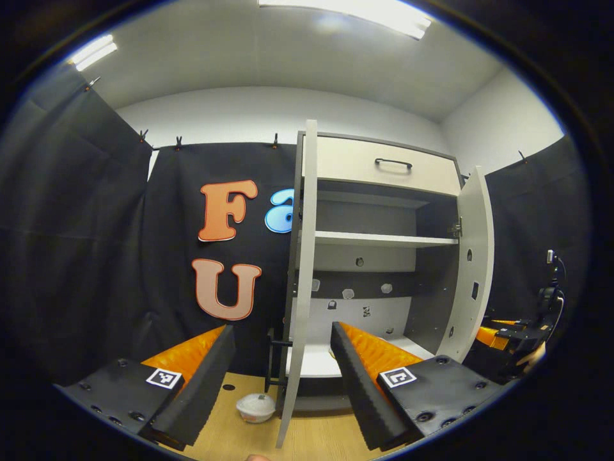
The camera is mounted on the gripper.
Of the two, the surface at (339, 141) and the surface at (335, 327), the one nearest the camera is the surface at (335, 327).
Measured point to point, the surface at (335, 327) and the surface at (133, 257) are 92 centimeters apart.
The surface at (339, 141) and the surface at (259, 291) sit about 70 centimeters from each other.
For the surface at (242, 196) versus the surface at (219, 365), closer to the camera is the surface at (219, 365).
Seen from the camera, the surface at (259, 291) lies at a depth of 80 centimeters.
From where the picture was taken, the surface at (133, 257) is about 65 centimeters away.
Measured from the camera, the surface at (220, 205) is 84 centimeters away.
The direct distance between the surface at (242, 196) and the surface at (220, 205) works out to 10 centimeters.
